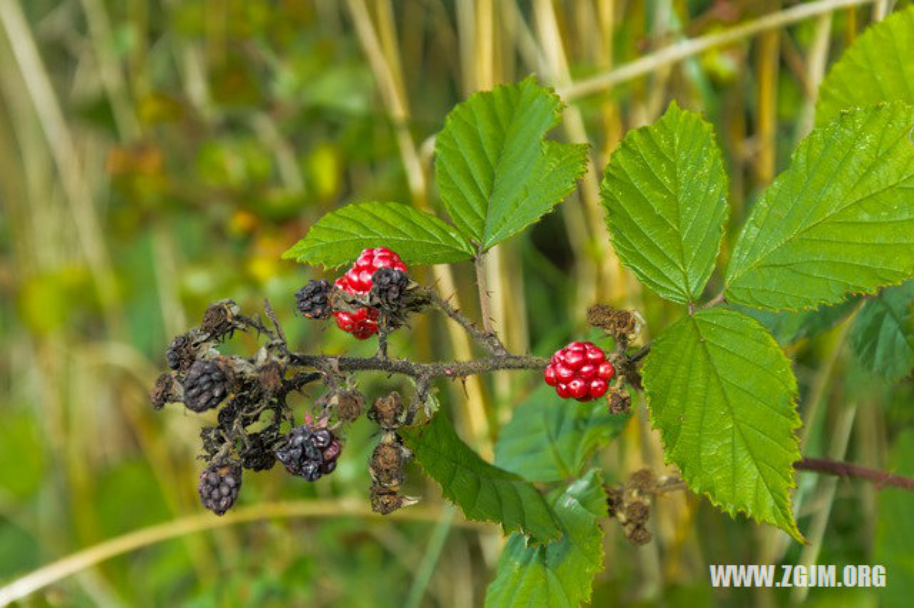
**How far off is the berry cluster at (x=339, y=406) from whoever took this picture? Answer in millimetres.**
~291 mm.

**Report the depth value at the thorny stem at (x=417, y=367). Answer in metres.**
~0.300 m.

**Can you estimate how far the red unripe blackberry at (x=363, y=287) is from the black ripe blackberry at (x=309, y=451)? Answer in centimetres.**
~4.0 cm.

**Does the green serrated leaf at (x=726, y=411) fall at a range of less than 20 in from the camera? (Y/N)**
Y.

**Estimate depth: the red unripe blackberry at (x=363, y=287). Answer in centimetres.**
~31.0 cm.

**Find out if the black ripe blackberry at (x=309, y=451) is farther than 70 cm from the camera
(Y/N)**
N.

